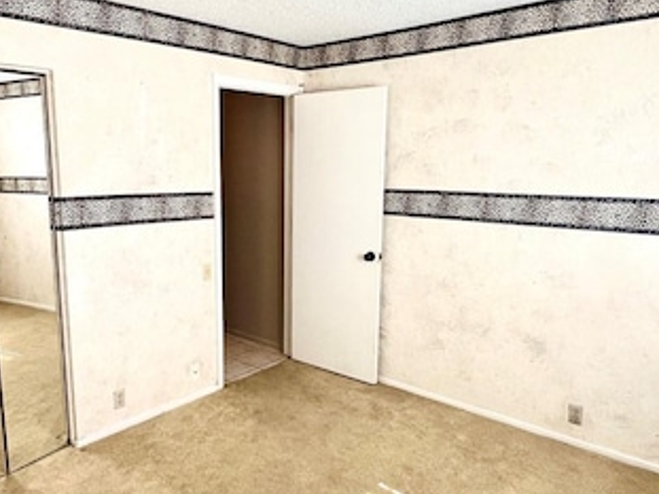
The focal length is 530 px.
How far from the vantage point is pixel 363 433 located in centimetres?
314

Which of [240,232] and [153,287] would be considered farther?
[240,232]

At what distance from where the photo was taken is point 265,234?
14.8 feet

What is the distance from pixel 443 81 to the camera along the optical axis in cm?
337

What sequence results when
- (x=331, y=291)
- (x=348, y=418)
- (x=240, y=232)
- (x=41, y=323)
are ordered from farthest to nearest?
1. (x=240, y=232)
2. (x=331, y=291)
3. (x=348, y=418)
4. (x=41, y=323)

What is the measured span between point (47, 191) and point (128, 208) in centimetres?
45

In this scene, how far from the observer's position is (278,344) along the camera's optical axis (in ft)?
14.9

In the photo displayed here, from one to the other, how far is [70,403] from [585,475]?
275cm

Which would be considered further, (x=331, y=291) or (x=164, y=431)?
(x=331, y=291)

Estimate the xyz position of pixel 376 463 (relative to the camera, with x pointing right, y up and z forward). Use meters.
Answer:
(0.22, -1.15, 2.84)

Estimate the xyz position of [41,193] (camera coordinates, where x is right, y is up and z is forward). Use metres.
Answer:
(-1.52, 0.28, 2.61)

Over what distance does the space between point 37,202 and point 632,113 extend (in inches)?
120

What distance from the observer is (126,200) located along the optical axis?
9.57ft

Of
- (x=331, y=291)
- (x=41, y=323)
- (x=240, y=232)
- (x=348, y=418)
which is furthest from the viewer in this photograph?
(x=240, y=232)

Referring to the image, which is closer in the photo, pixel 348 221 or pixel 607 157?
pixel 607 157

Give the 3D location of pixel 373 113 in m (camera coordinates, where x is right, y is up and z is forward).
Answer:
(0.27, 0.89, 3.61)

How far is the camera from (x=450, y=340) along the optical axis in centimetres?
351

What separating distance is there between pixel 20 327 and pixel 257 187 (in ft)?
7.61

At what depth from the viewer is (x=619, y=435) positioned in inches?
118

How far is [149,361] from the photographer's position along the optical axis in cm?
317

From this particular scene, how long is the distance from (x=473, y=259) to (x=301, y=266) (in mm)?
1335

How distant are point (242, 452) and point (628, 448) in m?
2.05

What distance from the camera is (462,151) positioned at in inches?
132
